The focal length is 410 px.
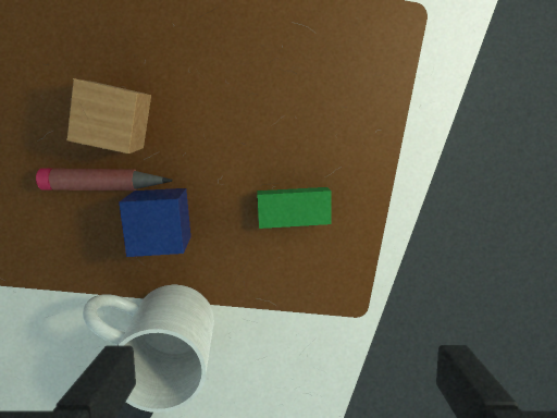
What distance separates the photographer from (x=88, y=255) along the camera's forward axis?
352 millimetres

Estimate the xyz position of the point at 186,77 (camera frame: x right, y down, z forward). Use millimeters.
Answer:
(-73, -104, 323)

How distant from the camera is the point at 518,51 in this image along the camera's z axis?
1007 millimetres

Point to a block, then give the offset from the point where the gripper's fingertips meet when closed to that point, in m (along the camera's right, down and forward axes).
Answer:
(294, 207), offset (0.011, -0.045, 0.223)

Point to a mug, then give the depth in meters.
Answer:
(161,354), 0.371 meters

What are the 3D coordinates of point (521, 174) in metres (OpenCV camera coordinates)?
(0.645, -0.091, 1.085)

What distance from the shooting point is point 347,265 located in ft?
1.220

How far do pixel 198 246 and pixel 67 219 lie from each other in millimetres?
111

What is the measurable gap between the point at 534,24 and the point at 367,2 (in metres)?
0.919

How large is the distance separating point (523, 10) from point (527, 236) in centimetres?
58.1

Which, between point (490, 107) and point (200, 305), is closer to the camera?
point (200, 305)

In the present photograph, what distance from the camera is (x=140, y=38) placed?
31.4cm

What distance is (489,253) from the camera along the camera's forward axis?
1134 millimetres

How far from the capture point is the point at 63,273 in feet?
1.164

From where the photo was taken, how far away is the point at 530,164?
108.0 centimetres

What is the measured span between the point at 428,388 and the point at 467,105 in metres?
0.823

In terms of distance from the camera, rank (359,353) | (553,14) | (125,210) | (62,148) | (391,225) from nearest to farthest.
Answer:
(125,210) → (62,148) → (391,225) → (359,353) → (553,14)

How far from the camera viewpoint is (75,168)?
0.334 metres

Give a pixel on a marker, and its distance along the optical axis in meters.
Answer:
(96,180), 0.321 meters

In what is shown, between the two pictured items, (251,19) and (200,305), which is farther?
(200,305)
